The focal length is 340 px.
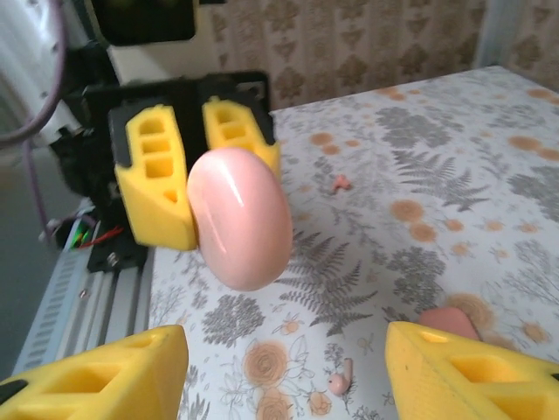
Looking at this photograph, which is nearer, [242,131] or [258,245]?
[258,245]

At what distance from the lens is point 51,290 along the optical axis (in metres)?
0.41

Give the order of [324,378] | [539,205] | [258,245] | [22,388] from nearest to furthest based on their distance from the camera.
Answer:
1. [22,388]
2. [258,245]
3. [324,378]
4. [539,205]

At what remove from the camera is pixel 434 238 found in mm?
390

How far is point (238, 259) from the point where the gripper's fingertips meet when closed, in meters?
0.03

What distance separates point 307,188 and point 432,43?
20.25 inches

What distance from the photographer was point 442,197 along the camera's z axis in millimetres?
440

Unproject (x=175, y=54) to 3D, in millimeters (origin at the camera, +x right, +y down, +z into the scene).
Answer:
(-55, -79, 173)

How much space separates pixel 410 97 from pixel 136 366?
2.297 feet

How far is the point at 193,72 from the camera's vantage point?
182 millimetres

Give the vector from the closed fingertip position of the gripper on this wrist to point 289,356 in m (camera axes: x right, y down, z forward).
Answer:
(0.006, 0.098, 0.216)

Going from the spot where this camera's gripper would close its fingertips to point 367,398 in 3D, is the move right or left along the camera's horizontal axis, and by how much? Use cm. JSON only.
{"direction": "right", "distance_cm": 6.8}

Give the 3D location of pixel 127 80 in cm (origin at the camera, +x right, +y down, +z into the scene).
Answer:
(-7.9, -6.6, 17.3)

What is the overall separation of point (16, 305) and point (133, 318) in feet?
0.51

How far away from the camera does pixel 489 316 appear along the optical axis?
31.3 centimetres

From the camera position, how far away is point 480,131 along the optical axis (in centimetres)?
54.2

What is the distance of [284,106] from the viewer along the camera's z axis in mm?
770

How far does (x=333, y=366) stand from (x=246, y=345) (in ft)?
0.27

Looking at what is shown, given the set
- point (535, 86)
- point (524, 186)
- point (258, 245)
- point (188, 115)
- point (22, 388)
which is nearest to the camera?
point (22, 388)

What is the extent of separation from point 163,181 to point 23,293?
1.333 feet

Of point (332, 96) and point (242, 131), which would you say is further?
point (332, 96)

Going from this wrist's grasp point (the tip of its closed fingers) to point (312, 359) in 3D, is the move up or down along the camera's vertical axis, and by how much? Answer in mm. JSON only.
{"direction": "down", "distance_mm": 99}

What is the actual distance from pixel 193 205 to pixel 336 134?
0.51m

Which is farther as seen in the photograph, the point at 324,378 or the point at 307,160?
the point at 307,160

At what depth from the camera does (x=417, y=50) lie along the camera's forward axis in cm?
74.6

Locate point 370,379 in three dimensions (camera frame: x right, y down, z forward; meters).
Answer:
(0.075, 0.143, 0.286)

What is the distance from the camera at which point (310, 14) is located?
2.170 ft
